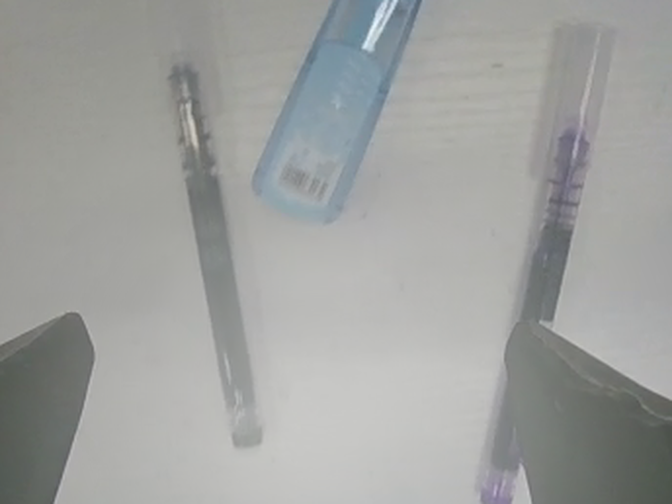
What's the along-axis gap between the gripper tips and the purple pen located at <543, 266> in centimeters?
5.3cm

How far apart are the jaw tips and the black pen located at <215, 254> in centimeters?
7.5cm

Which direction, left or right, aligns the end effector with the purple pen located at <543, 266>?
right

